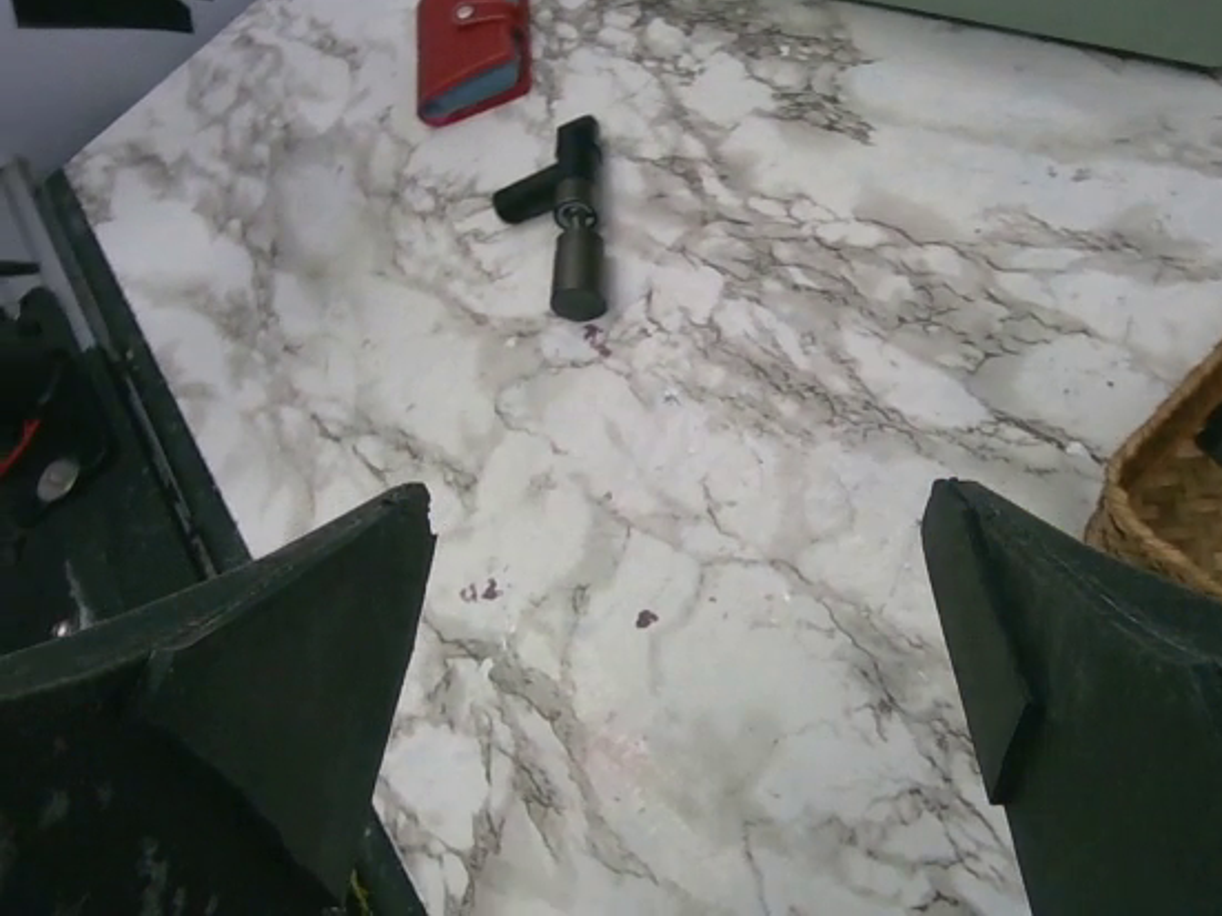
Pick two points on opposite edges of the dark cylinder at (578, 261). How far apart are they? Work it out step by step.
Actual size: about 4.8 cm
Opposite edges: (578, 227), (578, 320)
Size in pixels = 320 - 227 = 93 px
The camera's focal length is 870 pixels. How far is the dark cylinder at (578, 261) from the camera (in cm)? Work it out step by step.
Distance = focal length * actual size / size in pixels = 870 * 4.8 / 93 = 44.9 cm
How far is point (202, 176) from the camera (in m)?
0.627
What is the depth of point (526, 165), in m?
0.517
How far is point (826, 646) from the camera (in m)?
0.337
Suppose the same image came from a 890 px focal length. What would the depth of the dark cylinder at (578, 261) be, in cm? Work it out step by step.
Distance = focal length * actual size / size in pixels = 890 * 4.8 / 93 = 45.9 cm
